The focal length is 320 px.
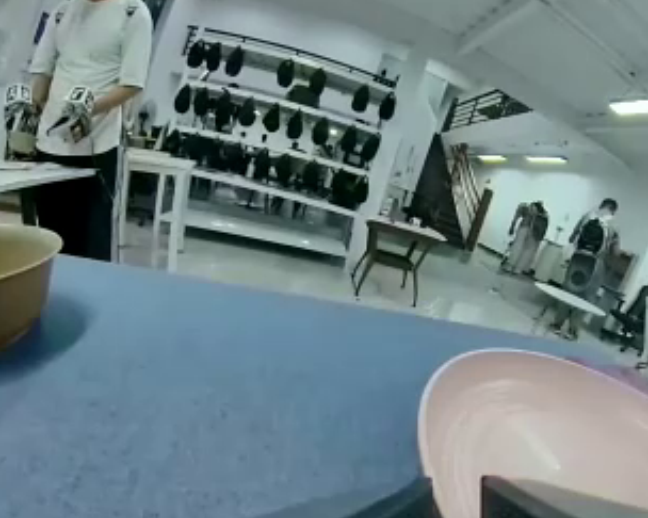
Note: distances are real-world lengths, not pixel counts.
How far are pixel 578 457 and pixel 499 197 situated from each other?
17.991 ft

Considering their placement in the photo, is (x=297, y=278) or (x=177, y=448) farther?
(x=297, y=278)

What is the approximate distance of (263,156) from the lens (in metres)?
3.225

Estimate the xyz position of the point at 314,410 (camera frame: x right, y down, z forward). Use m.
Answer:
(-0.009, 0.084, 0.175)

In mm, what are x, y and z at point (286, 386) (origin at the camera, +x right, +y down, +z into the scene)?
(-25, 76, 193)

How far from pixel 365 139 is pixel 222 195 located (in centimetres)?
177.6

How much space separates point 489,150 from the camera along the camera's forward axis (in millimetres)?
4719

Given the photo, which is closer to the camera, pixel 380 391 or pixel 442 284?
pixel 380 391

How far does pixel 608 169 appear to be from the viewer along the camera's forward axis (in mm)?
3382

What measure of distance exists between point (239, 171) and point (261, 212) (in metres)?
0.702

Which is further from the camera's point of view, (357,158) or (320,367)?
(357,158)

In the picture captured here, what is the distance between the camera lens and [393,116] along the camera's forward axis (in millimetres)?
3172

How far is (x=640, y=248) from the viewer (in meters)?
2.809

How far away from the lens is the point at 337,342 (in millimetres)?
255

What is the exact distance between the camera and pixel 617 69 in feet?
6.610

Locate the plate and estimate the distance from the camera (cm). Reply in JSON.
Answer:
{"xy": [591, 433], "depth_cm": 15.4}

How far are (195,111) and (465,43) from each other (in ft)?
8.922

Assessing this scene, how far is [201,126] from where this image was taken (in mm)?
3158
